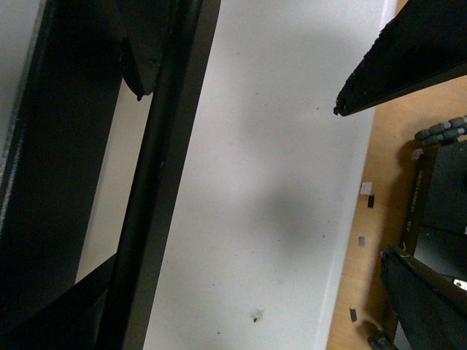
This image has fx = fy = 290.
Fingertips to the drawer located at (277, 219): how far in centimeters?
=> The gap is 13 cm.
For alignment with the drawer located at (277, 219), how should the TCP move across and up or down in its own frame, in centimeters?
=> It's 3 cm right and 7 cm down in the gripper's frame.
